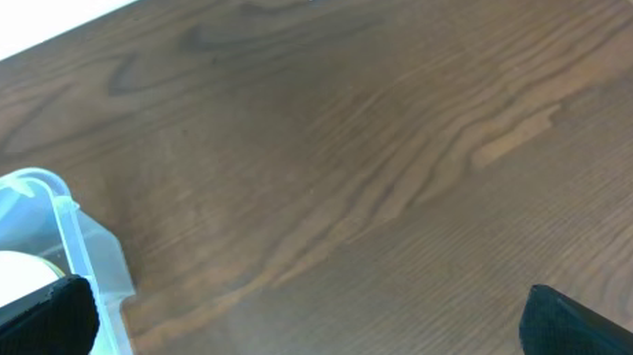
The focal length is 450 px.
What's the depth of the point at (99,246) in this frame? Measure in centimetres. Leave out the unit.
35.7
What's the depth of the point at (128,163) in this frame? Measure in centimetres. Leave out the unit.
43.5
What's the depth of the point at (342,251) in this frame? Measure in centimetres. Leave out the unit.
41.7
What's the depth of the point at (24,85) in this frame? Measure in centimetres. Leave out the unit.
45.6
